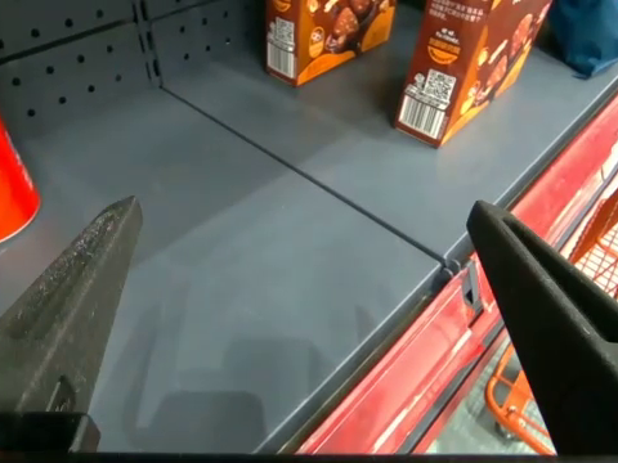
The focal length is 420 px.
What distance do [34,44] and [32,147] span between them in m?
0.075

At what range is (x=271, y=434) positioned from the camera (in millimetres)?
179

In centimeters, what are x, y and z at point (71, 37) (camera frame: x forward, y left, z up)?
(30.4, 18.1, 14.8)

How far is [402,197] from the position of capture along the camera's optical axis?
0.932ft

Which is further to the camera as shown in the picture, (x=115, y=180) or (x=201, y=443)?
(x=115, y=180)

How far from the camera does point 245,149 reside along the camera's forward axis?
0.305 meters

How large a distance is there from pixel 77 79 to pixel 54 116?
1.39 inches

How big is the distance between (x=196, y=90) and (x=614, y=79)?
0.375 m

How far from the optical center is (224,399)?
0.607 ft

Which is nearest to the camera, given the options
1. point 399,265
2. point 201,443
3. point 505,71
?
point 201,443

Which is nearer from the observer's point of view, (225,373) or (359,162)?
(225,373)

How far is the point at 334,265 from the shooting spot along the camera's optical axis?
241 millimetres

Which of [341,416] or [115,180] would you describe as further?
[115,180]

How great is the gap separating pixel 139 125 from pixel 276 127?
106 mm

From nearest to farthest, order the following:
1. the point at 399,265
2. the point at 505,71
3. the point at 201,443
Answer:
the point at 201,443
the point at 399,265
the point at 505,71

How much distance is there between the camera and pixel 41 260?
0.748 feet

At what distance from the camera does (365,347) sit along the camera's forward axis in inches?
8.29

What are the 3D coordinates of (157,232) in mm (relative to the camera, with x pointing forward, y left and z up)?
(248, 92, 0)

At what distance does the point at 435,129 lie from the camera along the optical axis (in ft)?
1.050

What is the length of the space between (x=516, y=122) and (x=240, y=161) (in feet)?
0.737

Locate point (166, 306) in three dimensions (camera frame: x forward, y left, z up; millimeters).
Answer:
(213, 75, -39)

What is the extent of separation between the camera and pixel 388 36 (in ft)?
1.440

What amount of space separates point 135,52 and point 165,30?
34 millimetres
